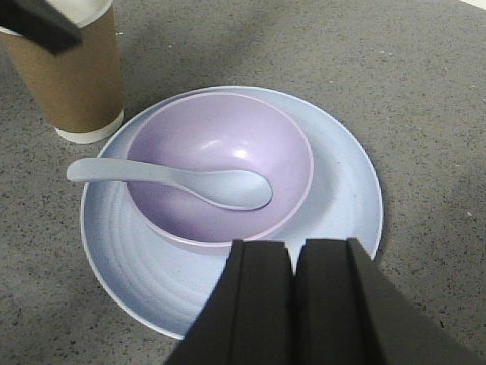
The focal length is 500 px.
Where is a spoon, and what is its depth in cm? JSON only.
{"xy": [174, 181], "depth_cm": 35.5}
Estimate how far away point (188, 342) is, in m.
0.078
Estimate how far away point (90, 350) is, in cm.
32.9
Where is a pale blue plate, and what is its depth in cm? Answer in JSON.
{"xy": [345, 191], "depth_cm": 40.9}
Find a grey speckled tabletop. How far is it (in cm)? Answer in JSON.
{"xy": [456, 119], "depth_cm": 49.1}
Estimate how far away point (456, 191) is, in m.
0.437
